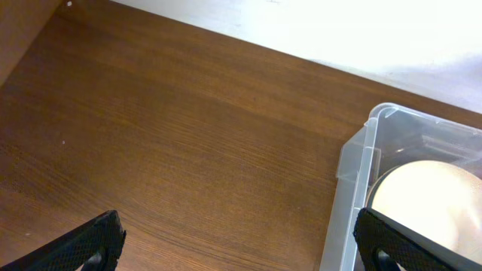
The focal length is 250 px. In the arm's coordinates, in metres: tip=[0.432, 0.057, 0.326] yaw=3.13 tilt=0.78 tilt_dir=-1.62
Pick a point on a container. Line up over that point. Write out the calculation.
Container: pixel (404, 135)
Going straight down, the gripper lands at: (233, 218)
Error right in the picture ~ 0.263 m
Error up in the picture ~ 0.123 m
Picture right, in the arm's axes = (cos(yaw), sin(yaw)) = (cos(3.13), sin(3.13)) = (-1.000, 0.012)
Picture up, in the arm's axes = (-sin(yaw), cos(yaw)) = (-0.012, -1.000)
Move = error right * picture right + error up * picture up = 0.263 * (-1.000, 0.012) + 0.123 * (-0.012, -1.000) = (-0.264, -0.120) m
Target = tip + move = (0.432, 0.057) + (-0.264, -0.120) = (0.168, -0.063) m
Distance to move = sqrt((-0.264)**2 + (-0.120)**2) = 0.290 m
Already lined up (within 0.02 m)? 0.290 >= 0.02, so no
